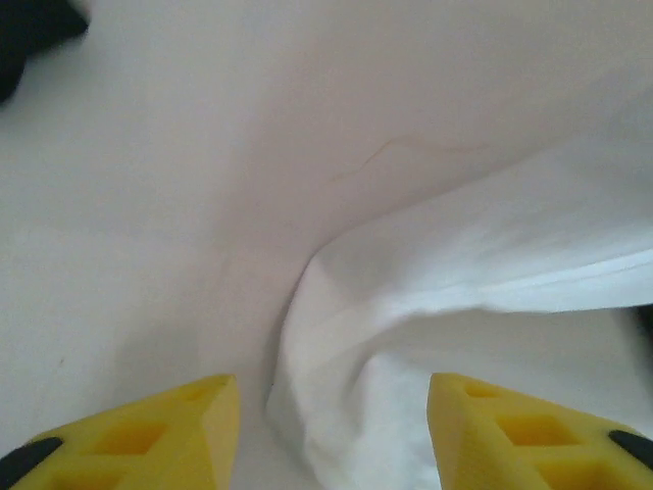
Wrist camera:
The z-distance from the camera to pixel x=245, y=232 is 198 mm.
The depth offset of pixel x=43, y=36 relative to pixel x=101, y=452 is 97 mm.
Of pixel x=4, y=207 and pixel x=384, y=60, the camera is closer to pixel x=4, y=207.
The camera depth at pixel x=613, y=439 is 62 mm.
Along the camera's viewing axis, pixel x=86, y=426 is 68 mm out.
